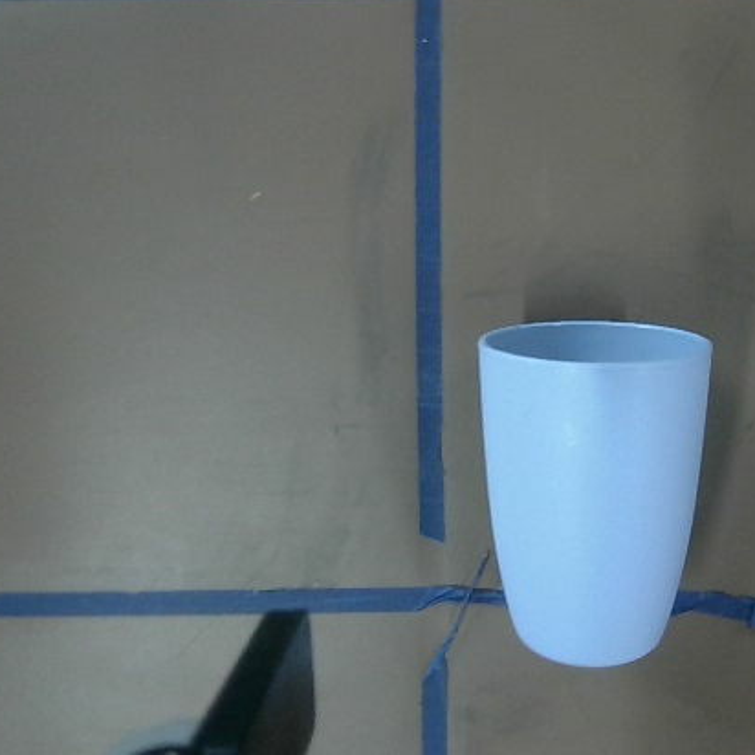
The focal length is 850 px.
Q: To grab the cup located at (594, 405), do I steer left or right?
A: Going by the photo, right.
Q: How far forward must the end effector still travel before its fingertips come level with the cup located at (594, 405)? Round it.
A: I'd say 10 cm.
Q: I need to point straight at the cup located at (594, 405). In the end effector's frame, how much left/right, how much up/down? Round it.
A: Shift 1 cm right and 2 cm up.
